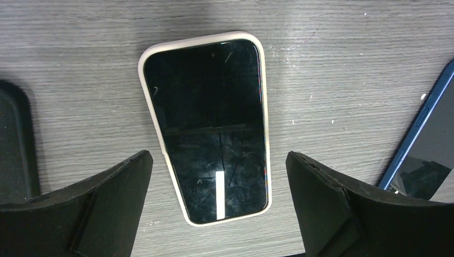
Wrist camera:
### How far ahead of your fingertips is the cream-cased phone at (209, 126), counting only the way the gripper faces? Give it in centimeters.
Approx. 2.1 cm.

